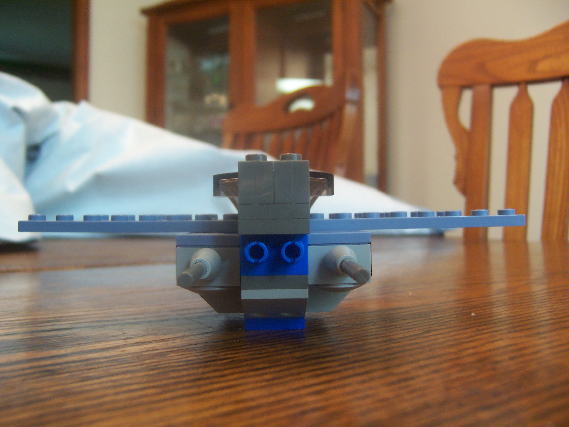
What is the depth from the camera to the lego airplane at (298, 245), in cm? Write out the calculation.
Edge pixels: (18, 223), (524, 220)
Actual size across the line of sight ~ 14.8 cm
Apparent size = sqrt((524 - 18)**2 + (223 - 220)**2) = 506 px
Focal length ~ 540 px
Distance from the camera = focal length * actual size / apparent size = 540 * 14.8 / 506 = 15.8 cm
